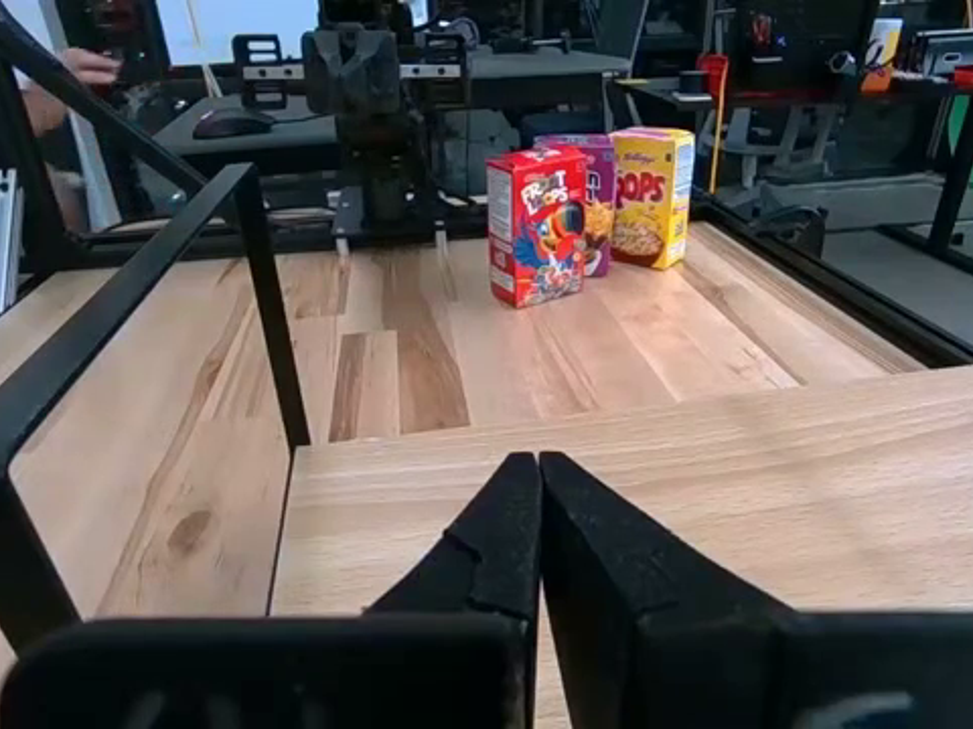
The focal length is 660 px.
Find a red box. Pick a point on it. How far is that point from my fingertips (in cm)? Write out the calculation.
Where the fingertips would meet: at (544, 477), depth: about 10.9 cm
Red box: at (538, 223), depth: about 55.4 cm
Forward = object depth - fingertip depth = 55.4 - 10.9 = 44.5 cm
Right of the fingertips: about 3.7 cm
Down from the fingertips: about -13.8 cm
Total distance = sqrt(forward^2 + right^2 + down^2) = sqrt(44.5^2 + 3.7^2 + (-13.8)^2) = 46.7 cm
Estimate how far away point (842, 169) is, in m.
3.853
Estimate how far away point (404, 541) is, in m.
0.265
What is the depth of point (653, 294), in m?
0.589
